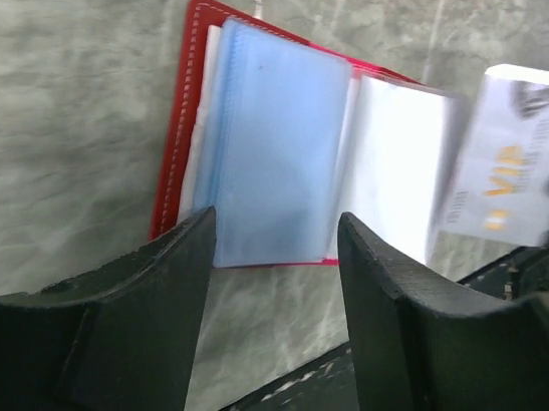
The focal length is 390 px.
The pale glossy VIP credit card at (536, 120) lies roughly 13.2 cm from the fingertips.
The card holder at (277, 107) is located 4.7 cm from the end effector's fingertips.
